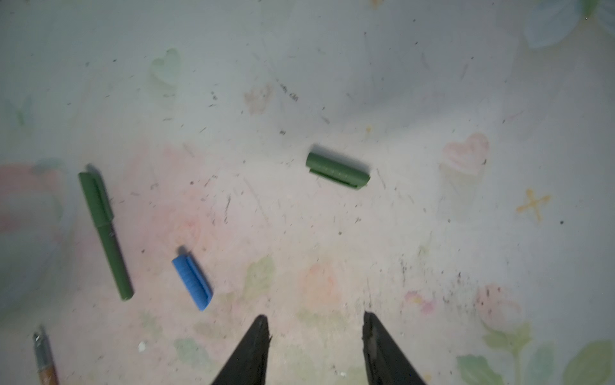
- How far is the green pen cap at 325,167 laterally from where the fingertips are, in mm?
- 14 mm right.
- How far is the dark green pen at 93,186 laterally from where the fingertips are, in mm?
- 234 mm left.
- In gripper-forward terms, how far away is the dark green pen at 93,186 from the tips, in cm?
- Around 15.6 cm.
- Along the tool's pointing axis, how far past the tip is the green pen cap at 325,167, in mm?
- Around 124 mm.
